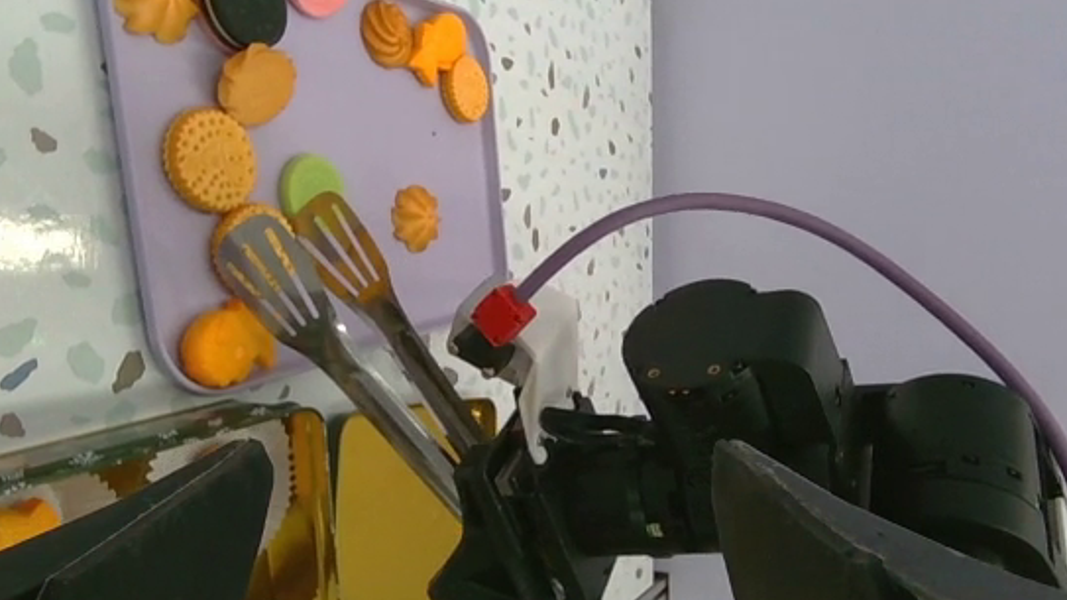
Q: need width of the orange cookie
[centimetres] No need to be exact. Return JSON.
A: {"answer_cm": 4}
Q: Of the orange cookie and the purple tray, which one is farther from the camera? Return JSON.
A: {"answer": "purple tray"}
Q: What's the camera depth reading for the cookies? [centimetres] No need to be exact. Return JSON.
A: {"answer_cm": 36}
Q: From the purple tray at pixel (419, 124), how far is the cookies at pixel (211, 158)? [centimetres] No need to be exact. Return JSON.
A: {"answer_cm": 18}
